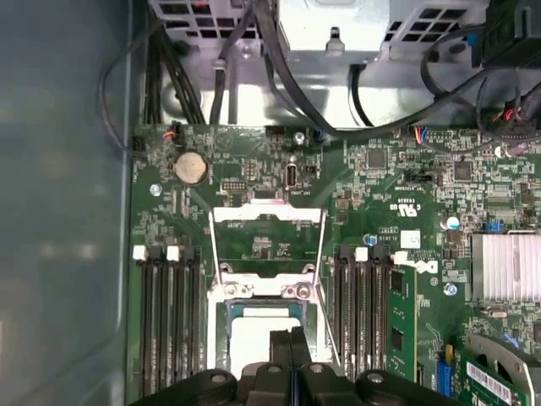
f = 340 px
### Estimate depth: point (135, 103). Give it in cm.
22.9cm

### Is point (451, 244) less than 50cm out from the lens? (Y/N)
Y

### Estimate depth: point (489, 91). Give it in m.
0.225m

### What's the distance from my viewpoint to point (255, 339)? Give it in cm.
20.8cm

